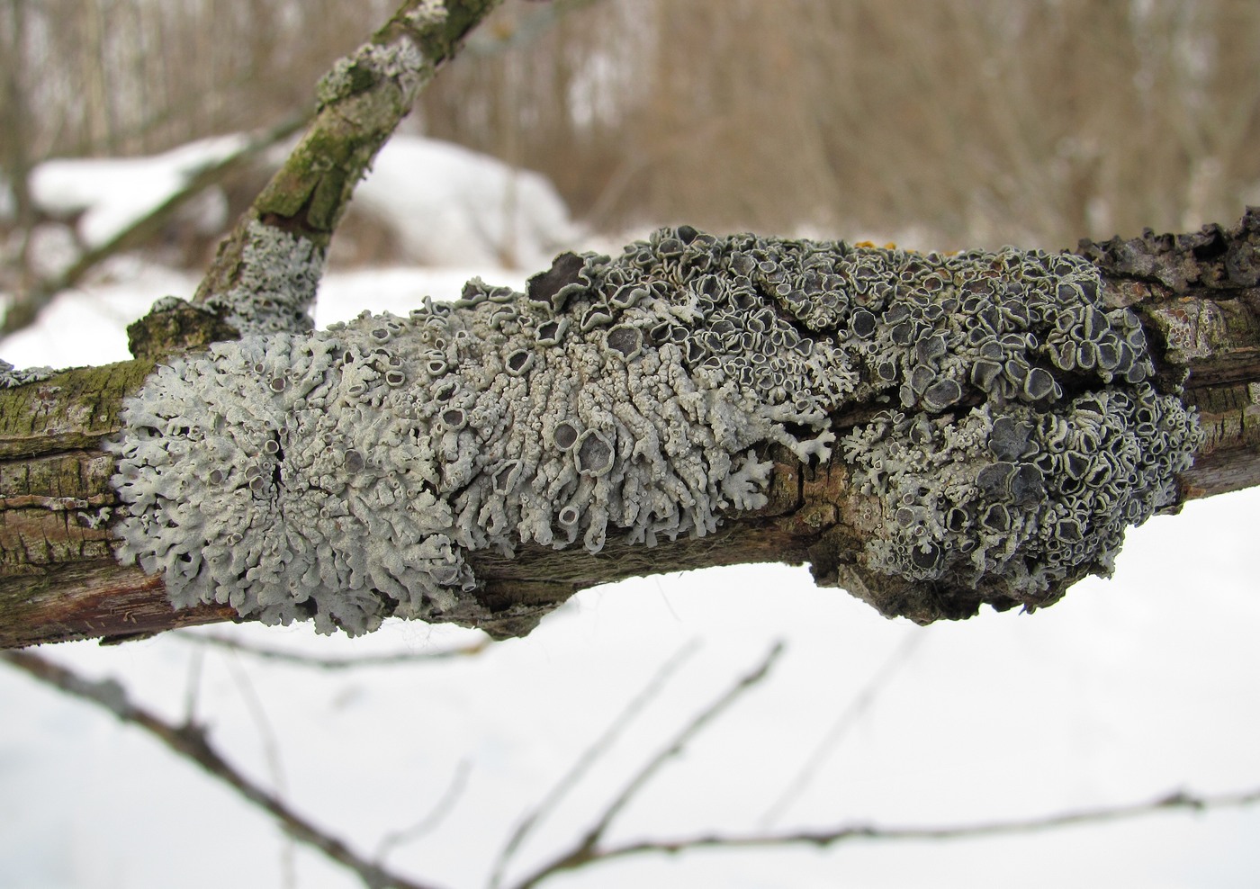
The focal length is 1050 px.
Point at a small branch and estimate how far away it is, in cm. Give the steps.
Position in the image: (330, 661)
Endpoints: (174, 636), (489, 646)
Size in pixels = sqrt((489 - 174)**2 + (646 - 636)**2) = 315 px
Physical size ~ 5.2 cm
Distance from the camera = focal length * physical size / size in pixels = 1050 * 5.2 / 315 = 17.3 cm
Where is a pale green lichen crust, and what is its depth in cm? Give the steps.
Position in the image: (657, 423)
Endpoints: (120, 469), (1178, 400)
Size in pixels = sqrt((1178 - 120)**2 + (469 - 400)**2) = 1060 px
Physical size ~ 10.6 cm
Distance from the camera = focal length * physical size / size in pixels = 1050 * 10.6 / 1060 = 10.5 cm
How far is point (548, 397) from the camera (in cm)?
10.6
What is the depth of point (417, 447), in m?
0.10
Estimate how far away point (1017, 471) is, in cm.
10.2
